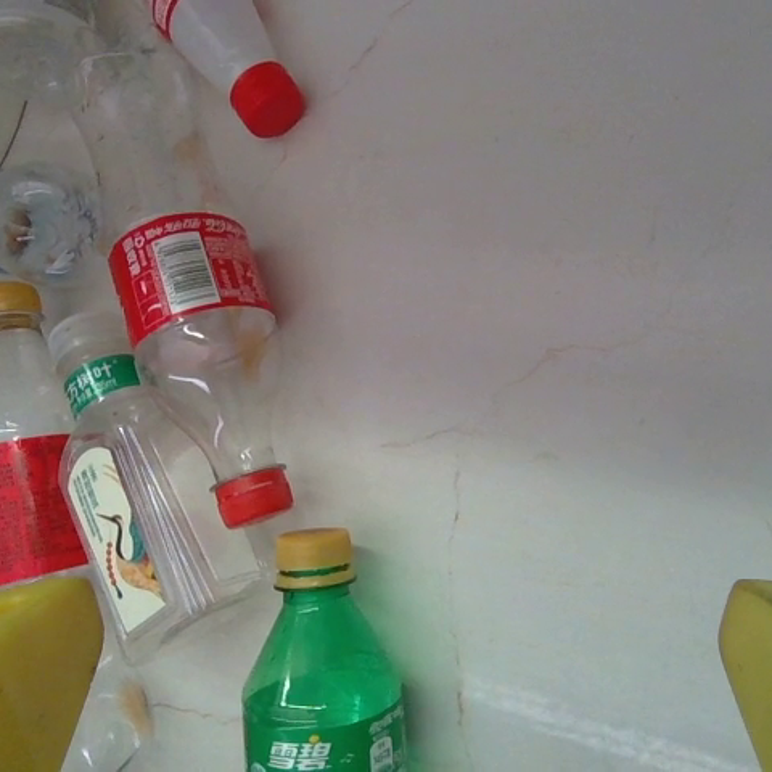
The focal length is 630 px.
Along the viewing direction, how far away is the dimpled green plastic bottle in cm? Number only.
22.0
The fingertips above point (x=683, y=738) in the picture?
yes
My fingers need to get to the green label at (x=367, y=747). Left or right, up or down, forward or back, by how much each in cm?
left: 1.4, down: 14.0, forward: 7.1
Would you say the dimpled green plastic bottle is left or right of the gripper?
left
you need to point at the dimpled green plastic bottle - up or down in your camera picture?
down
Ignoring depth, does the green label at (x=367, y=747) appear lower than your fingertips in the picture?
yes
